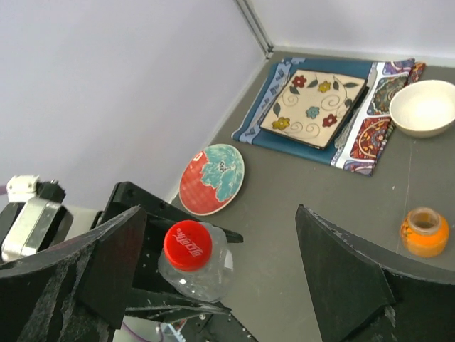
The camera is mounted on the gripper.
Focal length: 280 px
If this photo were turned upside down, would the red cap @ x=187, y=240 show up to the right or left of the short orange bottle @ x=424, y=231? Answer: right
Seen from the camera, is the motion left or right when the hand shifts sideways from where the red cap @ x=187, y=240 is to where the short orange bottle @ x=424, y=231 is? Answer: right
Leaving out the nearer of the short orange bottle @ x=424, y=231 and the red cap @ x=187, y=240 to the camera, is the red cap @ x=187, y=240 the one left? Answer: no
